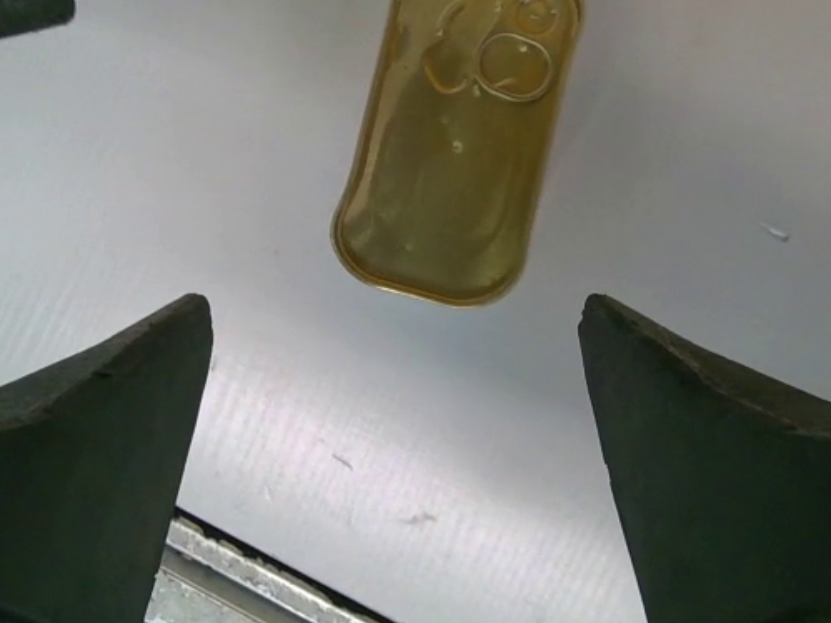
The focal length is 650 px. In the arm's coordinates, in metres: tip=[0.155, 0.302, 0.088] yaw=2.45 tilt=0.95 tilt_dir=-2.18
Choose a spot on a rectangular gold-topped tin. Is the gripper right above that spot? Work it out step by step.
Rectangular gold-topped tin: at (437, 209)
Where the gripper would land: (409, 298)
Error right in the image ≈ 0.008 m
Error up in the image ≈ 0.025 m
Image right, in the arm's axes = (cos(yaw), sin(yaw)) = (cos(2.45), sin(2.45)) = (-0.770, 0.638)
Image up, in the arm's axes = (-sin(yaw), cos(yaw)) = (-0.638, -0.770)
Move = error right × image right + error up × image up = 0.008 × (-0.770, 0.638) + 0.025 × (-0.638, -0.770) = (-0.022, -0.014) m
Goal = tip + move = (0.155, 0.302) + (-0.022, -0.014) = (0.133, 0.288) m
Distance to move = √((-0.022)² + (-0.014)²) = 0.026 m
Lined up (within 0.02 m)? 0.026 ≥ 0.02, so no
